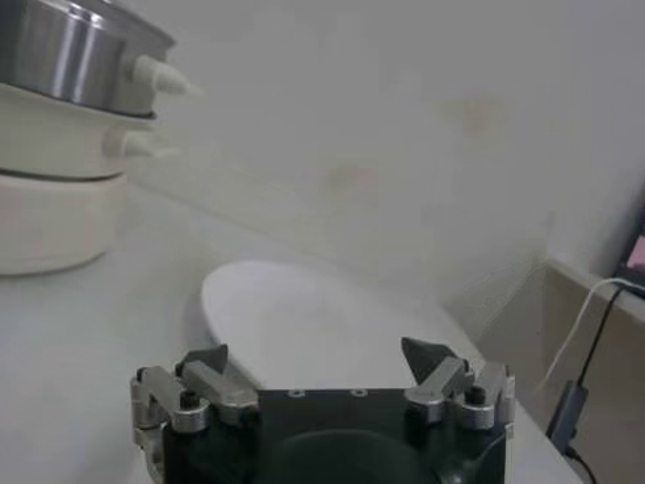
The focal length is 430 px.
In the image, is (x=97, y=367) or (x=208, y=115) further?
(x=208, y=115)

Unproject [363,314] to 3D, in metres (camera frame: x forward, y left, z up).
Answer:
(0.557, -0.051, -0.093)

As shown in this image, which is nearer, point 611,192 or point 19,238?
point 19,238

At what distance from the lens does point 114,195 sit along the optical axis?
39.4 cm

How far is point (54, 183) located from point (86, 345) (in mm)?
127

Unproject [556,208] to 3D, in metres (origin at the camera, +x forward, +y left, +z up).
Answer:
(0.781, -0.409, 0.058)

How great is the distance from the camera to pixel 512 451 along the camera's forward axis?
0.41 meters

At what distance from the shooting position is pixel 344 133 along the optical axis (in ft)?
2.33

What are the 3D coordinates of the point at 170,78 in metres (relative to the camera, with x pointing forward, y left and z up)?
(0.344, 0.124, 0.132)

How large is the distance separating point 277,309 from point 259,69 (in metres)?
0.40

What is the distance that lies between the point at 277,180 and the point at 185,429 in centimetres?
60.4

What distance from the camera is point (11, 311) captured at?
0.986 ft

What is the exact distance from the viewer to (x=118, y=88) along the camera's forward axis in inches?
13.16

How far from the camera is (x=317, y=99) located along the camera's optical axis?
0.69 m

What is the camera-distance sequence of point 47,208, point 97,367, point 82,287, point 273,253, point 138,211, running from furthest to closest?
point 273,253, point 138,211, point 82,287, point 47,208, point 97,367

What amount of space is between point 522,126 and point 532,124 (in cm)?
1.8

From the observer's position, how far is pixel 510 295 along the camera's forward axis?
0.81 metres

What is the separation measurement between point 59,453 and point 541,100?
2.602ft

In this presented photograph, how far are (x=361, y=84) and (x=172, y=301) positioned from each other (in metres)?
0.47

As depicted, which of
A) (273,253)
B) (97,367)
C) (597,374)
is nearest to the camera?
(97,367)

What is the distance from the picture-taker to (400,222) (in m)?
0.76

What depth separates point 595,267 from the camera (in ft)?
2.68

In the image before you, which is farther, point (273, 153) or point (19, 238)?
point (273, 153)
